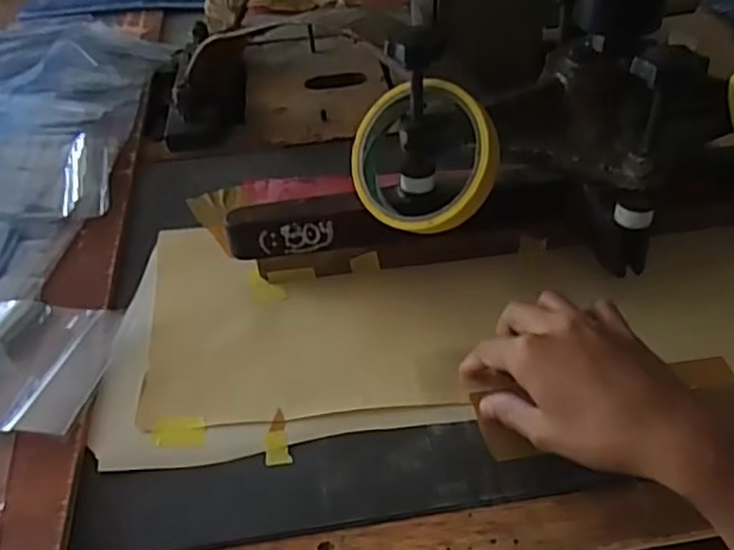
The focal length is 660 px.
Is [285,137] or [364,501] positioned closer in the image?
[364,501]

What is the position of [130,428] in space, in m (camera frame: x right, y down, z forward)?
(-0.131, 0.086, 0.371)

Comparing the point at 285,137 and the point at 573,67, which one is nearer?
the point at 573,67

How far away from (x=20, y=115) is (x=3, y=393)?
1.114ft

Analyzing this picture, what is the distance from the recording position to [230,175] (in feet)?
1.947

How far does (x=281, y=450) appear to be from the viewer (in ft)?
1.180

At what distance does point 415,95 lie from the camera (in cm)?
39.7

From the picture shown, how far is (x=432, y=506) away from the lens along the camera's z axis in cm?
32.6

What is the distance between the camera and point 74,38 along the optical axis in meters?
0.790

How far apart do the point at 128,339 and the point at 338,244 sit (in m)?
0.151

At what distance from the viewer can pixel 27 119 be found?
629mm

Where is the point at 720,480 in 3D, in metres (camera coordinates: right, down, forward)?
(0.145, 0.084, 0.261)

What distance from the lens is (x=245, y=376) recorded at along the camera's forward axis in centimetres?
39.9

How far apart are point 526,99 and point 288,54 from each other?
1.618 feet

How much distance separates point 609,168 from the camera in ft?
1.230

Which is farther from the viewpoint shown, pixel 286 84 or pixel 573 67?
pixel 286 84

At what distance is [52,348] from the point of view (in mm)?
421

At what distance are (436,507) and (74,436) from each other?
0.201 m

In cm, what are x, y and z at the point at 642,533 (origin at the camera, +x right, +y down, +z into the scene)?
(13.1, 12.3, 30.5)

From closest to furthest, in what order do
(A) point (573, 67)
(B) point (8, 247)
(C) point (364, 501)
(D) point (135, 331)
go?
(C) point (364, 501) < (A) point (573, 67) < (D) point (135, 331) < (B) point (8, 247)

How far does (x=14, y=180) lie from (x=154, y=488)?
337 millimetres

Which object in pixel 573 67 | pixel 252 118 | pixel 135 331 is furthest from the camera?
pixel 252 118

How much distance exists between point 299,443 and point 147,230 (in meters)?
0.250
